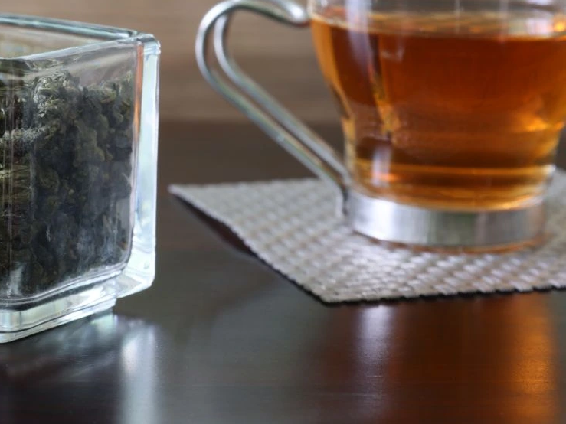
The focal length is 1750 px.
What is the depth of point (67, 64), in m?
0.393
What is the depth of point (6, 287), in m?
0.388
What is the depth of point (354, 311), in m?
0.437
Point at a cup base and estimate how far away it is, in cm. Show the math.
Location: (446, 224)
Opposite edges: (347, 217), (543, 230)
Apparent size = √((543 - 347)² + (230 - 217)²) = 196 px
True size ≈ 5.5 cm
Distance = focal length × true size / apparent size = 1750 × 5.5 / 196 = 49.1 cm
